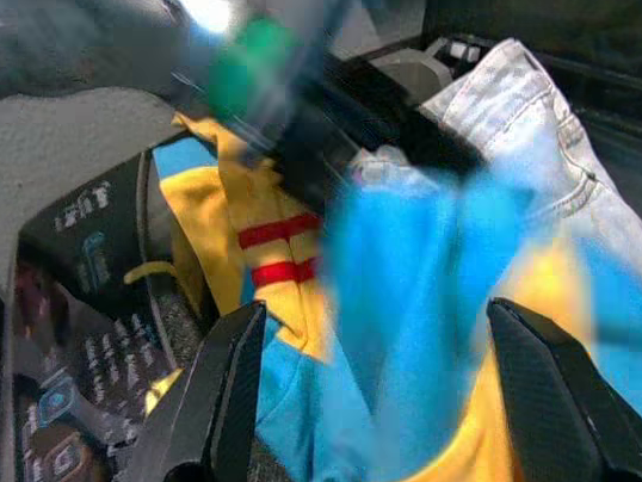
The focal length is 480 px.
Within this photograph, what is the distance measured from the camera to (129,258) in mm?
263

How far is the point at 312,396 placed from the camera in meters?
0.212

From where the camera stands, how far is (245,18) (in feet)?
0.609

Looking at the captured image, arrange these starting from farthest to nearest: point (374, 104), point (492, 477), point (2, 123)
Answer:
point (2, 123) → point (374, 104) → point (492, 477)

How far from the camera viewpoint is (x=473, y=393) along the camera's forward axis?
0.368 feet

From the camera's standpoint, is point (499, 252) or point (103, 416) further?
point (103, 416)

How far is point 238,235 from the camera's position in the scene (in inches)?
11.16

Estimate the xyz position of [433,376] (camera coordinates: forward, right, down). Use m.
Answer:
(0.116, 0.027, 0.033)

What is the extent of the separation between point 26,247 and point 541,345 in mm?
309

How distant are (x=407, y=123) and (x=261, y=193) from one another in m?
0.102

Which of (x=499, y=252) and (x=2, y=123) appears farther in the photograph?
(x=2, y=123)

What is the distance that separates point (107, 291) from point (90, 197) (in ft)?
0.313

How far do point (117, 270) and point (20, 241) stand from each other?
3.83 inches

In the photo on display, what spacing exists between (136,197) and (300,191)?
0.435 feet

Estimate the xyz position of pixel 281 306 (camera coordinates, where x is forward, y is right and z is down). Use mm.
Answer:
(253, -21, 34)

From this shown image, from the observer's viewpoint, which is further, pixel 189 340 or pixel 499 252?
pixel 189 340

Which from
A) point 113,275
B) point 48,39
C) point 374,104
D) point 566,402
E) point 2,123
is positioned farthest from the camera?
point 2,123

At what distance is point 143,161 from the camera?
1.106ft

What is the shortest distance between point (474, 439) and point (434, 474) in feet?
0.038

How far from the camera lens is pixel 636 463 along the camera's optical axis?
2.56 inches

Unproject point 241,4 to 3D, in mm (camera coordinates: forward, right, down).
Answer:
(188, -30, -91)

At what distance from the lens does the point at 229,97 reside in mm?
190

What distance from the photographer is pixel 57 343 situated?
9.31 inches
